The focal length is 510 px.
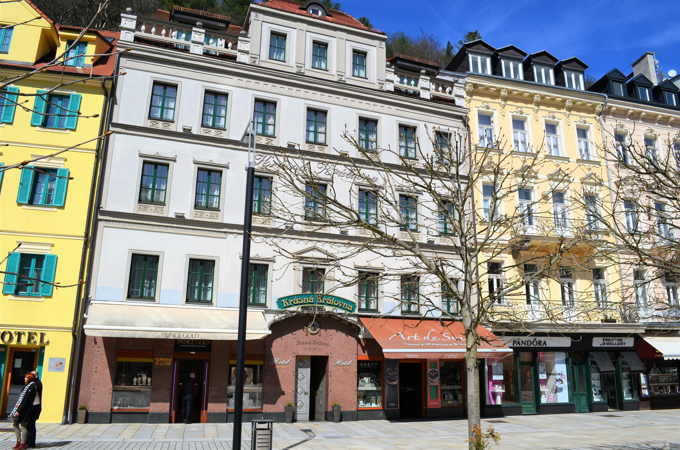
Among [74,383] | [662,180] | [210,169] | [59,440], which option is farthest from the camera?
[210,169]

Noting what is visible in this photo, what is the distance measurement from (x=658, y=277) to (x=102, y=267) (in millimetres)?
16688

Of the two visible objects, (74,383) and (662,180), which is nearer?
(662,180)

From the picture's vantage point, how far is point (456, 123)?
24.2 m

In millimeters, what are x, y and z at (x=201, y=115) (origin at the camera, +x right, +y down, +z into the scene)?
(-5519, -4361, 20109)

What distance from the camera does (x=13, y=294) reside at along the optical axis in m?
17.0

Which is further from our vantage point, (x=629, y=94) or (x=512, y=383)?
(x=629, y=94)

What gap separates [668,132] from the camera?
27703 mm

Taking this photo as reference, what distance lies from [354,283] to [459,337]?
1190cm

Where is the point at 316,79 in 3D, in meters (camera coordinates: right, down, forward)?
(-1.03, -6.34, 21.94)

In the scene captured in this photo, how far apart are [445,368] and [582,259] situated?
26.0 ft

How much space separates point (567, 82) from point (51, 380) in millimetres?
27540

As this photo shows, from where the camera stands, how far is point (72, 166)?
60.0ft

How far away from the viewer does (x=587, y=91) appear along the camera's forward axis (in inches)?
1075

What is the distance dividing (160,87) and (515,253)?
16.9 metres

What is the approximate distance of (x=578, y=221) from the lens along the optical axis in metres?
22.7

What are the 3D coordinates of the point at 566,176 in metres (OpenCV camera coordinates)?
(10.08, -2.14, 22.47)

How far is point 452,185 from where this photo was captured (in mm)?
16344

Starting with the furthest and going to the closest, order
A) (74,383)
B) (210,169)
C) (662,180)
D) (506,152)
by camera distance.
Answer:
(506,152) → (210,169) → (74,383) → (662,180)

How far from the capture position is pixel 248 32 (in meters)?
22.0

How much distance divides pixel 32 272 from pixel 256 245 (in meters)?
7.70

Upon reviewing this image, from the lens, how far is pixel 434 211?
11781mm

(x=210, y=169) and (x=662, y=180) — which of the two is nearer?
(x=662, y=180)
